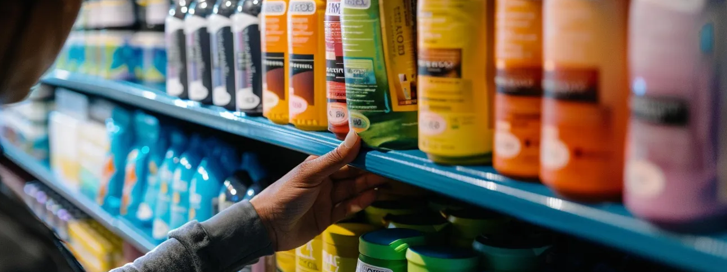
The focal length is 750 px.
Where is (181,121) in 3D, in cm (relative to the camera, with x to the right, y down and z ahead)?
(-62, -5, 251)

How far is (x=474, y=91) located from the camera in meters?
0.92

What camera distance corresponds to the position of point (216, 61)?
1621 mm

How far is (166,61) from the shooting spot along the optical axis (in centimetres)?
214

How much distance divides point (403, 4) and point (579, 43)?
0.36m

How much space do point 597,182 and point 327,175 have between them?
614 mm

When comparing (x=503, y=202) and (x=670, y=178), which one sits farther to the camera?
(x=503, y=202)

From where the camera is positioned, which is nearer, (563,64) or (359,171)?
(563,64)

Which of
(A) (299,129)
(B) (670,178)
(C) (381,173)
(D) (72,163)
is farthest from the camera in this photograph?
(D) (72,163)

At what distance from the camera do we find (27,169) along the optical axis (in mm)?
3766

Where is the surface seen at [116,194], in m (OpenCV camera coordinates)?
(-0.80, 0.19, 2.36)

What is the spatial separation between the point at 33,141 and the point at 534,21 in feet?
9.81

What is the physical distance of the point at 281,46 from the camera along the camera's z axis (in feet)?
4.53

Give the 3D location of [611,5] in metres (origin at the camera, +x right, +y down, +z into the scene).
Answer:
(0.24, -0.12, 0.73)

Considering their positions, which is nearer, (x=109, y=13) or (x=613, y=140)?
(x=613, y=140)

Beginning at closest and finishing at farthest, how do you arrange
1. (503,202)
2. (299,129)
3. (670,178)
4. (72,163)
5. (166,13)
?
(670,178) → (503,202) → (299,129) → (166,13) → (72,163)

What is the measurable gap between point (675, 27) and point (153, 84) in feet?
5.75

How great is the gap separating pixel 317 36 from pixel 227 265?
502 mm

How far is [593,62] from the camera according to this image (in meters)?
0.74

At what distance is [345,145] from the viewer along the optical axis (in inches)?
45.3

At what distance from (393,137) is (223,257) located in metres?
0.53

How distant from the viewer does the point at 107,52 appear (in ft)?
7.73

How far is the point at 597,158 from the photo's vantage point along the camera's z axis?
75 cm
